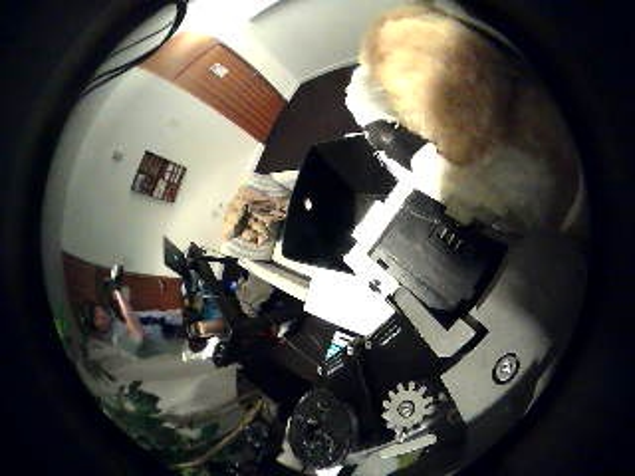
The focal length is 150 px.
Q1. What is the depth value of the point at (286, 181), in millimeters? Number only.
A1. 1060

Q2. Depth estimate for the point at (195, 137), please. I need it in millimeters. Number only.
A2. 1514

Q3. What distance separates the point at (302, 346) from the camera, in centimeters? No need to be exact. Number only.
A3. 120

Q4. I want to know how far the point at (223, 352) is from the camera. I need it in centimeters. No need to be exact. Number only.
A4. 60

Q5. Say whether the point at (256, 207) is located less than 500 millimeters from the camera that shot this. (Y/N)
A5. N

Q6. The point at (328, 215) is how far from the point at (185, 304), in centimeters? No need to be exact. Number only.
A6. 130

